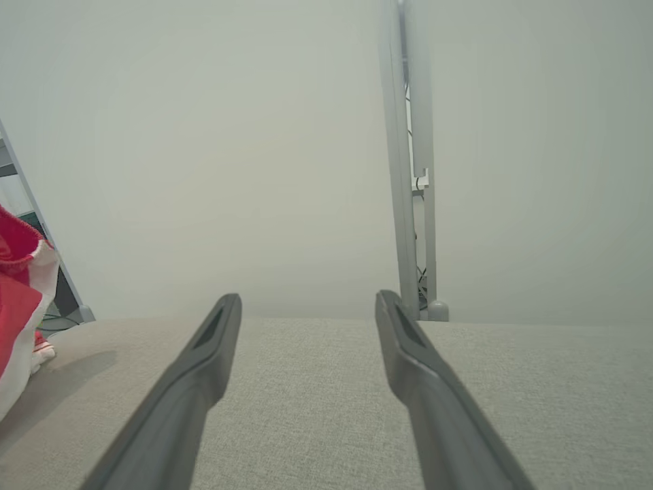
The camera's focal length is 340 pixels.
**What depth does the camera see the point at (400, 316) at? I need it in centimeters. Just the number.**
9.5

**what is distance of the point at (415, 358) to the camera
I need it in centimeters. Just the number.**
8.0

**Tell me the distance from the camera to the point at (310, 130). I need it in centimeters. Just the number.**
61.3

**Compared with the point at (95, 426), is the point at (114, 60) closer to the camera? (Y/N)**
N

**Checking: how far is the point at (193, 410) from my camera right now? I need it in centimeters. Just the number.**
7.3

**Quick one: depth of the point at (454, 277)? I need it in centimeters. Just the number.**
63.1

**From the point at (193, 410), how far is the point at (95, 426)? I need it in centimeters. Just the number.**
31.5

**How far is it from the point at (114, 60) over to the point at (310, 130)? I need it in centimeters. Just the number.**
43.9

